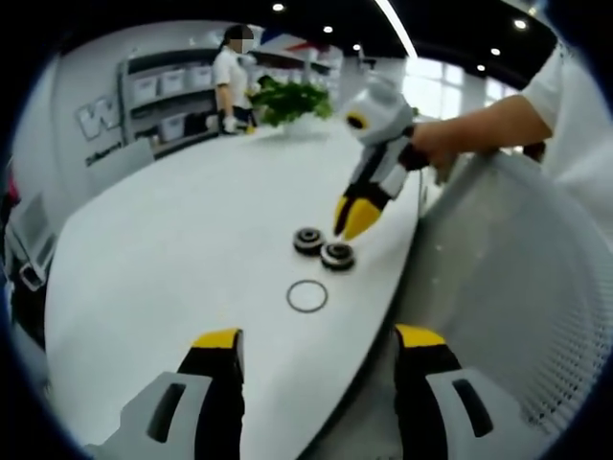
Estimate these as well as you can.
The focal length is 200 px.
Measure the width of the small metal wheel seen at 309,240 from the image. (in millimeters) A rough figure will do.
39 millimetres
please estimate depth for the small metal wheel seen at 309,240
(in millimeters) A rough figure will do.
266 millimetres
